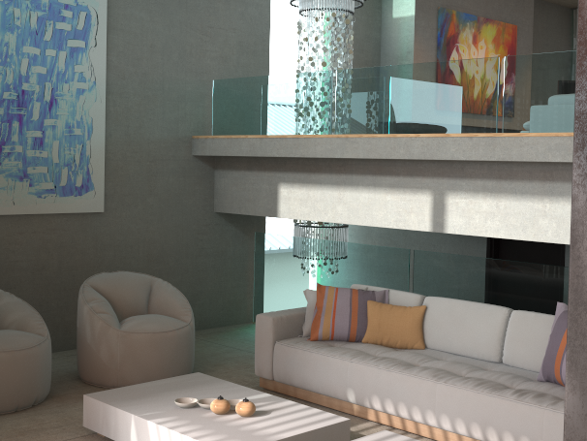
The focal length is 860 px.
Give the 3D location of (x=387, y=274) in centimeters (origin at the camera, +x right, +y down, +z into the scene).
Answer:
(86, 49, 781)

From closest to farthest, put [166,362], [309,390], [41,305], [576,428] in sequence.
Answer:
[576,428], [309,390], [166,362], [41,305]

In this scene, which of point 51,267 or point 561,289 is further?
point 51,267

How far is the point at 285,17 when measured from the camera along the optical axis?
9.47 metres

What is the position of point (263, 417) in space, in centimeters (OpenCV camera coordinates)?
(-17, 114, 501)

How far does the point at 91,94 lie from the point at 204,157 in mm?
1426

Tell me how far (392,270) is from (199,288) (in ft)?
6.90

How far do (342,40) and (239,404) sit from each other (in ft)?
17.1

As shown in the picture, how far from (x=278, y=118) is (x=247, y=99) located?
0.49 metres

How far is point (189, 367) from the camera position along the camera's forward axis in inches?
267

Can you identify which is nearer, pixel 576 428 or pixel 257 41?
pixel 576 428

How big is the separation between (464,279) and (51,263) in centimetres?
358

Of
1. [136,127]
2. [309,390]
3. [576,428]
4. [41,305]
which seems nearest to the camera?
[576,428]

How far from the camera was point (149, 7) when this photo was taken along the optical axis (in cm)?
809

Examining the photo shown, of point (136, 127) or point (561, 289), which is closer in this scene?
point (561, 289)

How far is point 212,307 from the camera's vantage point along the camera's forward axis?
886 cm

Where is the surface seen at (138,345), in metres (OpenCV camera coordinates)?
(-1.16, 0.93, 6.44)

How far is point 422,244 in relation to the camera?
896cm

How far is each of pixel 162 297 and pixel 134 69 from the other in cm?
230

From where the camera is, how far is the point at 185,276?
8595 millimetres

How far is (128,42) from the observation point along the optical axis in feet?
26.1

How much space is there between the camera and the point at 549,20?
13148 mm

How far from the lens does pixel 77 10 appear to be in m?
7.53
